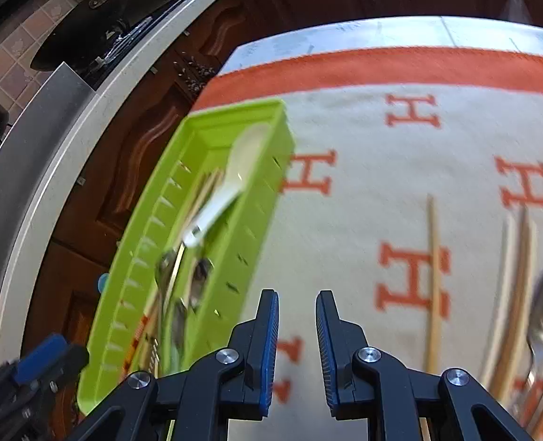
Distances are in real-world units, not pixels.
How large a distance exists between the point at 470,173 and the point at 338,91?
0.16 meters

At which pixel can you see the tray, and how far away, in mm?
(141, 284), 243 mm

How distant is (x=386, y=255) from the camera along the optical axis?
0.17m

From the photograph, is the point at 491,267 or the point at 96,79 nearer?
the point at 491,267

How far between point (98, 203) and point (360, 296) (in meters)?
0.40

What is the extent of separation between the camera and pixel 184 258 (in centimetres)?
23.5

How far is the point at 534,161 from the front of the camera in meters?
0.15

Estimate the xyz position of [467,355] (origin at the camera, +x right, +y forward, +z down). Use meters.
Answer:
(0.110, 0.124, 0.077)

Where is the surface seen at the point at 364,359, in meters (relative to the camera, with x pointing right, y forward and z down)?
(0.026, 0.073, 0.040)

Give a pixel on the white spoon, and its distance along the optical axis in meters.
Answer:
(231, 184), 0.234 meters

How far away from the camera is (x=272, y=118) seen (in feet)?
0.79

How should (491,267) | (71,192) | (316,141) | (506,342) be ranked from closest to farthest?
(506,342) → (491,267) → (316,141) → (71,192)

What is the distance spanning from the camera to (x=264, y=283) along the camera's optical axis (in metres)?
0.20

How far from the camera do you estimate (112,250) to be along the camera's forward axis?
41.5 centimetres

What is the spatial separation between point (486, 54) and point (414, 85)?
111 mm

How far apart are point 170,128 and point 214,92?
178 millimetres

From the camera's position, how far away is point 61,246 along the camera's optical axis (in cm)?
33.3

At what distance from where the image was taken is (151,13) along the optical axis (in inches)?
24.70

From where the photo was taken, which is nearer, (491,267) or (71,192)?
(491,267)
